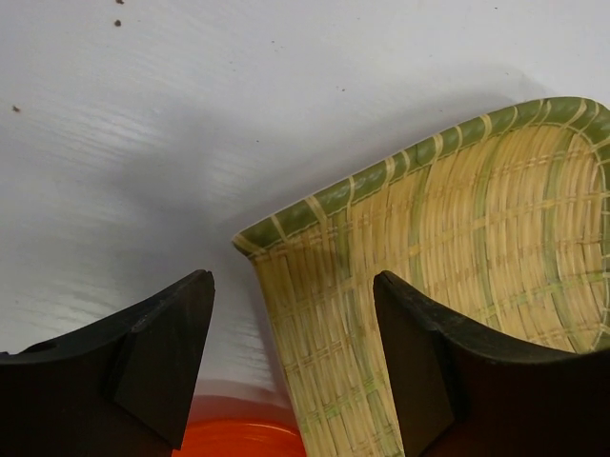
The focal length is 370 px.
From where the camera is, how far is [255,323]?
0.562 feet

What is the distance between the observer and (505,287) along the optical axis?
210mm

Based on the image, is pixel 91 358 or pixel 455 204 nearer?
pixel 91 358

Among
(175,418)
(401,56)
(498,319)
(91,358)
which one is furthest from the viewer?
(498,319)

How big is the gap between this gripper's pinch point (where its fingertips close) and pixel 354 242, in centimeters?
2.9

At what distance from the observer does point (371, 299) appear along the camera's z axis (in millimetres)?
171

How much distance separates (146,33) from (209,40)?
0.075 ft

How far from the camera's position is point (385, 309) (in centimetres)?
12.6

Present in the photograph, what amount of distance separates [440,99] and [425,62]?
0.020 metres

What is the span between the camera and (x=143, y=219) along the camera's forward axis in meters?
0.149

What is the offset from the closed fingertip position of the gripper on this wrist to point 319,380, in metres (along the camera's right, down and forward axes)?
(0.011, 0.048, 0.013)

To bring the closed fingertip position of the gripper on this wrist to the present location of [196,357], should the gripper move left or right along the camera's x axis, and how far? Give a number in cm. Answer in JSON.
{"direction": "left", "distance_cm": 3.2}

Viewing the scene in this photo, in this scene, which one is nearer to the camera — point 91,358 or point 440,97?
point 91,358

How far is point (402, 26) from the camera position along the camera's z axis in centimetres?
17.2

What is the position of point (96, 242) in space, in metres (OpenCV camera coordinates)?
(-0.082, 0.003, 0.144)

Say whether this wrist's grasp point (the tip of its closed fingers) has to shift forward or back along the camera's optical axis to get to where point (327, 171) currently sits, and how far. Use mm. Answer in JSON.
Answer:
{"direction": "forward", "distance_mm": 22}

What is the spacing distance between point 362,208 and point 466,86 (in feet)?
0.317

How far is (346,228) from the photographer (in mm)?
151

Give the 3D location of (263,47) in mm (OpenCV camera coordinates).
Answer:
(-18, -77, 153)

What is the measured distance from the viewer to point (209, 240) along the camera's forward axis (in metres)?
0.159

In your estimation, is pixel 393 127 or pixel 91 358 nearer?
pixel 91 358

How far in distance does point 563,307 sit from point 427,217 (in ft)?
0.372

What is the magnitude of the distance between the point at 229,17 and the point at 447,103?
0.111m

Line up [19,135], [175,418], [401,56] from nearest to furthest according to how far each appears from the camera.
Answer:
[175,418], [19,135], [401,56]

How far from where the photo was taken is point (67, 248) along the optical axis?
0.141m

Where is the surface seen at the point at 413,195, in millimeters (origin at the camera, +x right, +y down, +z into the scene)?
(46, -17, 163)

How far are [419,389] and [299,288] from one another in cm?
7.1
